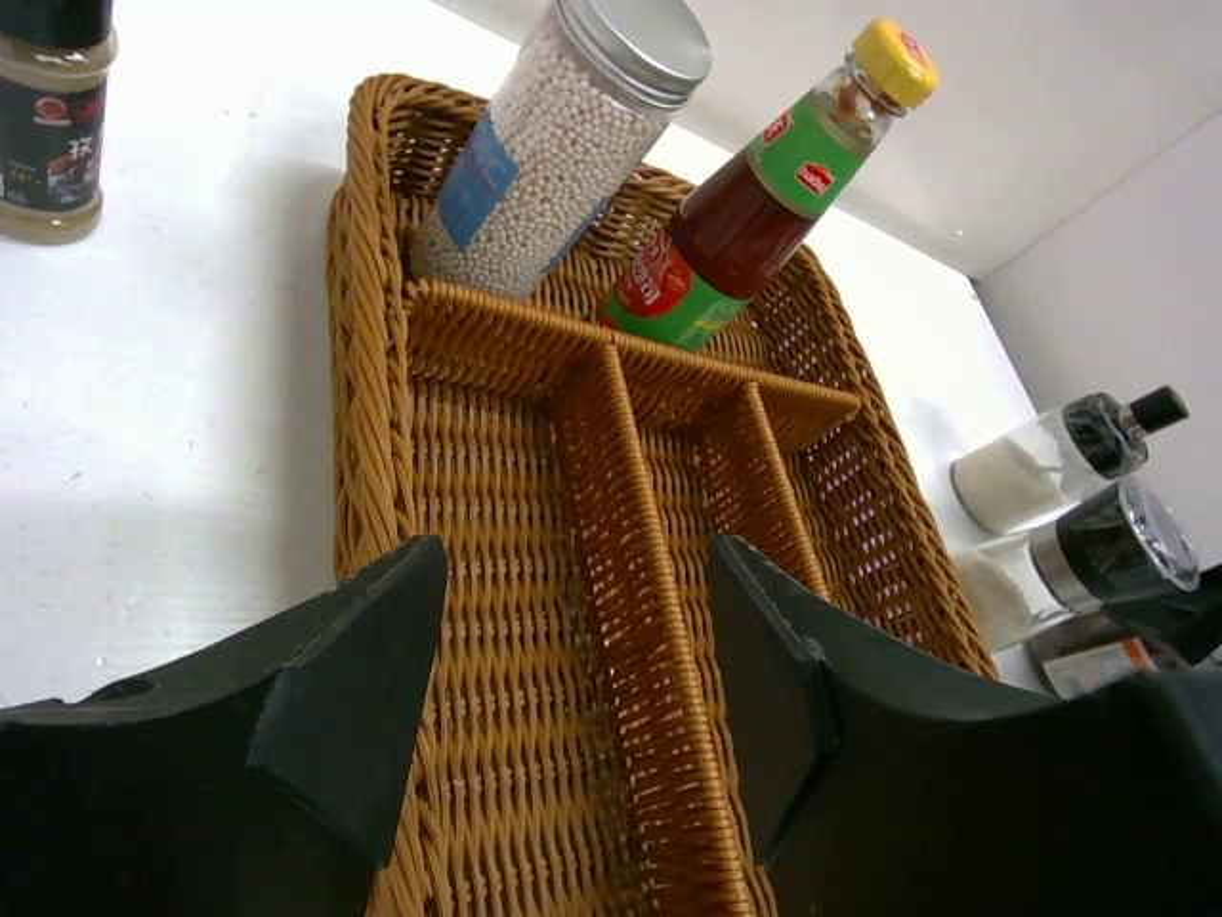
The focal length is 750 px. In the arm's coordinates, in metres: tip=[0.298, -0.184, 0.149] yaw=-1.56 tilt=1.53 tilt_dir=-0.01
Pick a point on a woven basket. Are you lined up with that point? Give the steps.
Woven basket: at (575, 453)
Going straight down, the gripper lands at: (354, 727)
Gap right in the picture ~ 0.065 m
Gap up in the picture ~ 0.123 m
Picture right, in the arm's axes = (cos(yaw), sin(yaw)) = (cos(-1.56), sin(-1.56)) = (0.011, -1.000)
Picture up, in the arm's axes = (-sin(yaw), cos(yaw)) = (1.000, 0.011)
Move = gap right * picture right + gap up * picture up = 0.065 * (0.011, -1.000) + 0.123 * (1.000, 0.011) = (0.124, -0.064) m
Target = tip + move = (0.298, -0.184) + (0.124, -0.064) = (0.422, -0.248) m
Distance to move = sqrt(0.124**2 + (-0.064)**2) = 0.140 m
Lined up (within 0.02 m)? 0.140 >= 0.02, so no
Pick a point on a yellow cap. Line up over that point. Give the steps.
Yellow cap: at (892, 58)
Going straight down, the gripper lands at: (354, 727)
Gap right in the picture ~ 0.083 m
Gap up in the picture ~ 0.190 m
Picture right, in the arm's axes = (cos(yaw), sin(yaw)) = (cos(-1.56), sin(-1.56)) = (0.011, -1.000)
Picture up, in the arm's axes = (-sin(yaw), cos(yaw)) = (1.000, 0.011)
Move = gap right * picture right + gap up * picture up = 0.083 * (0.011, -1.000) + 0.190 * (1.000, 0.011) = (0.191, -0.081) m
Target = tip + move = (0.298, -0.184) + (0.191, -0.081) = (0.489, -0.265) m
Distance to move = sqrt(0.191**2 + (-0.081)**2) = 0.207 m
Lined up before the move (within 0.02 m)? 0.207 >= 0.02, so no
